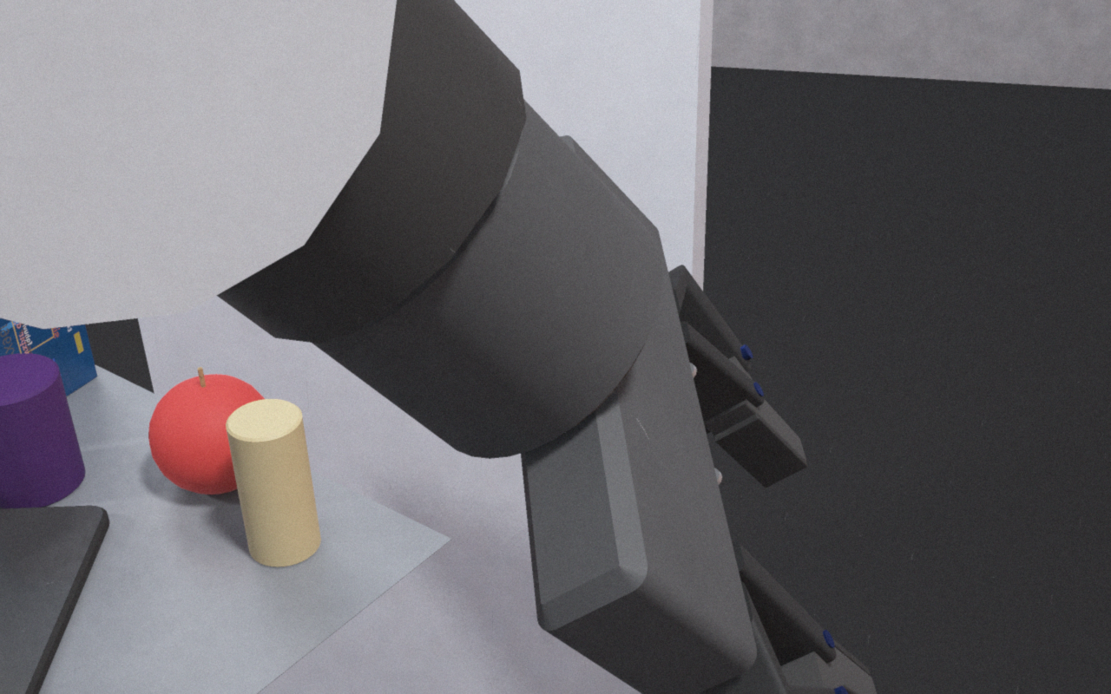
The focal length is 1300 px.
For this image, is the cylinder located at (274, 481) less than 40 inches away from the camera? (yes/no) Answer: yes
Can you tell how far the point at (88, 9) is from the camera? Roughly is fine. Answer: It's 7 inches away.
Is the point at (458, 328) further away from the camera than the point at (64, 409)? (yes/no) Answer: no
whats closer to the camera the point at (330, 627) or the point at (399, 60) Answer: The point at (399, 60) is closer.
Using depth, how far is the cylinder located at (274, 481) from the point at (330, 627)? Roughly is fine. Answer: About 3 inches, straight-line.
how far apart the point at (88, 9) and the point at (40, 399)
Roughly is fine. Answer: I'd say 19 inches.
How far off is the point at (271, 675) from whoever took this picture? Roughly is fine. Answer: 21 inches, roughly.
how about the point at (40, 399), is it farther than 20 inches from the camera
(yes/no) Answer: yes
